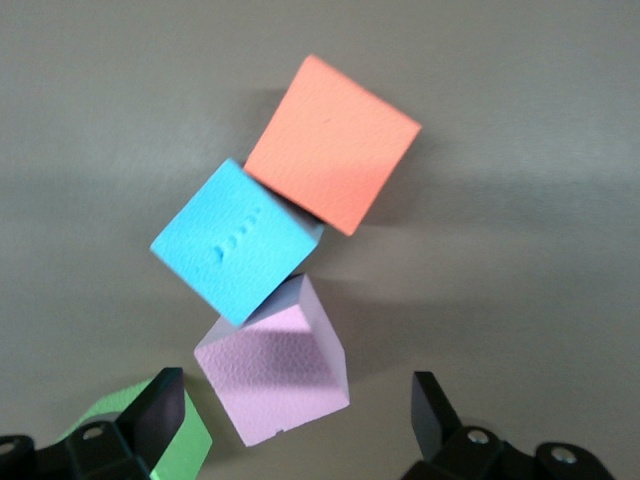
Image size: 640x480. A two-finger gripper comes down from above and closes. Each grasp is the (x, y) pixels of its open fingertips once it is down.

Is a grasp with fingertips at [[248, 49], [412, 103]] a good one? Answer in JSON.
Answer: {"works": false, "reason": "slips"}

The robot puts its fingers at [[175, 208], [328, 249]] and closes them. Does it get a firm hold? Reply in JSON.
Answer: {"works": true}

